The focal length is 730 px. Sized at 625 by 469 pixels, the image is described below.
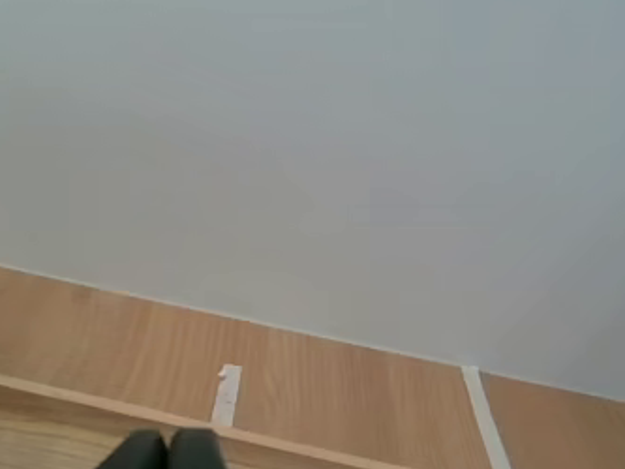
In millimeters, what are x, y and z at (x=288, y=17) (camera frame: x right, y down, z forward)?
(-15, -126, 428)

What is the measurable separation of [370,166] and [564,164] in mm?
119

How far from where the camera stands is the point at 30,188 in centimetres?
47.2

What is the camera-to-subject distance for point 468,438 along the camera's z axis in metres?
0.443

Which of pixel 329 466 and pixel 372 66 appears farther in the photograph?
pixel 372 66

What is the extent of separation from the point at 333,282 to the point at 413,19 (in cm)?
17.6

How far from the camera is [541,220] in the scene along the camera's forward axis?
1.566 ft

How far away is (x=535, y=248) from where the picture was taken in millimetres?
485

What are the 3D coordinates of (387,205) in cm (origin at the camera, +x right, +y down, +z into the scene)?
(4.7, -1.8, 47.4)

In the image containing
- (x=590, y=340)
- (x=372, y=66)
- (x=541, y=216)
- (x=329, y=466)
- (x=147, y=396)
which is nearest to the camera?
(x=329, y=466)

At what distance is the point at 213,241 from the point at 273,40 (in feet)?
0.448

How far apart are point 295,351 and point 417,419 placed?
91mm

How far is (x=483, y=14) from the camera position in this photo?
0.427 meters

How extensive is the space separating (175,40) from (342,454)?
0.841 ft

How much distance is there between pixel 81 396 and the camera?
35.2cm

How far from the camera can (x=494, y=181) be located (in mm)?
467

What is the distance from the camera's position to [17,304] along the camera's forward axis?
17.86 inches

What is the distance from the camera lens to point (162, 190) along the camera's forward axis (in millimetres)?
471

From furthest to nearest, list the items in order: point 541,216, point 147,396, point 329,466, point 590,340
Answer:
point 590,340
point 541,216
point 147,396
point 329,466

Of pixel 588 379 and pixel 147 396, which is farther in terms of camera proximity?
pixel 588 379

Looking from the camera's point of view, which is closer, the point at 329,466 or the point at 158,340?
the point at 329,466

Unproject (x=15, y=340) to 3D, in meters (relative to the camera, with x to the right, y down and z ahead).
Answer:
(-0.177, 0.063, 0.420)

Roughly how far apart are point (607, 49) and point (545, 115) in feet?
0.159
